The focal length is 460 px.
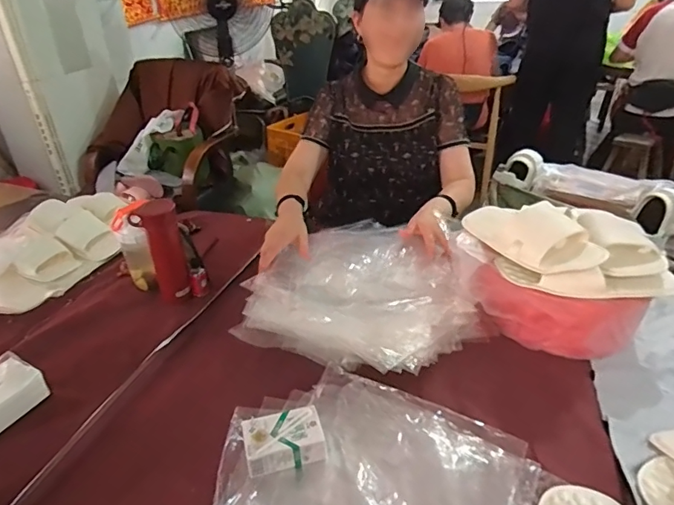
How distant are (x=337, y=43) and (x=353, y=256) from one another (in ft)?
6.384

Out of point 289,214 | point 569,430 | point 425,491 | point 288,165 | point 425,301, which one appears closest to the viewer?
point 425,491

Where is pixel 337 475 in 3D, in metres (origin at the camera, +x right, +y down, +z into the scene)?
(-0.001, 0.293, 0.607)

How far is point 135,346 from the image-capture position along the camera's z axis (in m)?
0.805

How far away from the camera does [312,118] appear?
1206mm

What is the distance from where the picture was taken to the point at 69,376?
2.432 ft

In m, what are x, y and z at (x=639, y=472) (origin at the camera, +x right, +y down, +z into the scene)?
(0.379, 0.278, 0.613)

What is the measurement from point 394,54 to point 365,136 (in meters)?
0.202

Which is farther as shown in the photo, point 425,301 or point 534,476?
point 425,301

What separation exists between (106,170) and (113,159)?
77 millimetres

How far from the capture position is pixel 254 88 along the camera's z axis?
271.2 centimetres

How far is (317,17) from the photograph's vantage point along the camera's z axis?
241.5 centimetres

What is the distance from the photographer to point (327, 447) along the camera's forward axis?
642 millimetres

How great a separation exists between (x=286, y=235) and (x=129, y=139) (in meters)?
1.273

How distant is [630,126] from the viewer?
213.9 cm

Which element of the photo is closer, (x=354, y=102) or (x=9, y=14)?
(x=354, y=102)

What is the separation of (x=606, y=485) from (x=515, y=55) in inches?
94.09

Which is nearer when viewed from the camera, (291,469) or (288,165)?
(291,469)

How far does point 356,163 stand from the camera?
46.59 inches

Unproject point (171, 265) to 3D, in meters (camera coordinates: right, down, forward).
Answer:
(-0.327, 0.025, 0.882)

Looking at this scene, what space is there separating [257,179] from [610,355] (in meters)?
1.586

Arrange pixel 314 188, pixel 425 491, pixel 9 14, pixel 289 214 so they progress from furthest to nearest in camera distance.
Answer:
pixel 9 14 → pixel 314 188 → pixel 289 214 → pixel 425 491

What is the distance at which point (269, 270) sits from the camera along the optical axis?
923mm
